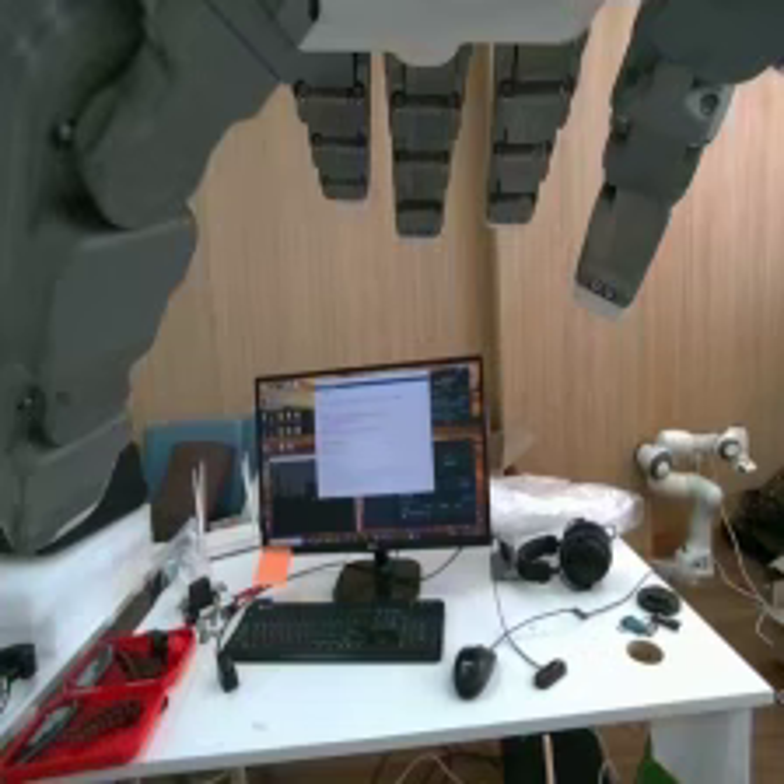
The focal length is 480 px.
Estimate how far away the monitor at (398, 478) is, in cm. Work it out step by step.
Real size ≈ 53.4 cm
Opposite edges: (259, 485), (489, 474)
Apparent size = sqrt((489 - 259)^2 + (485 - 474)^2) = 230 px
Depth = focal length * real size / apparent size = 480 * 53.4 / 230 = 111.4 cm
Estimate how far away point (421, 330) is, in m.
2.68
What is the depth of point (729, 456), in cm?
246.9
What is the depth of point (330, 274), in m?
2.64
